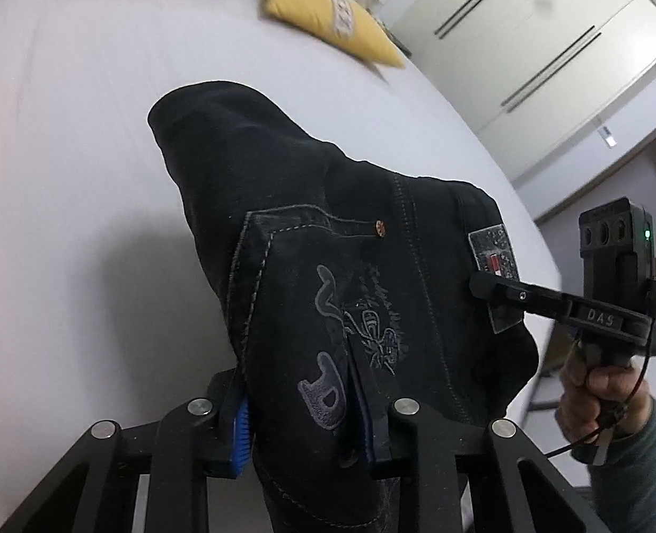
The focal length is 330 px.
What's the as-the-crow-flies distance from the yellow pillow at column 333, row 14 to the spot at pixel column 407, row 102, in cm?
around 40.5 cm
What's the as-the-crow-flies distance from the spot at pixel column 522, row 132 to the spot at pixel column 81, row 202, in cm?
around 320.7 cm
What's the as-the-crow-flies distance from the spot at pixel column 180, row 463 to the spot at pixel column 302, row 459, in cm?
around 6.0 cm
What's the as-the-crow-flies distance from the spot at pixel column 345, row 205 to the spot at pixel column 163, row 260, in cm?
around 17.1 cm
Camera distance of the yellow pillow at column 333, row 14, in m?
around 0.793 m
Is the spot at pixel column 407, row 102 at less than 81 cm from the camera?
no
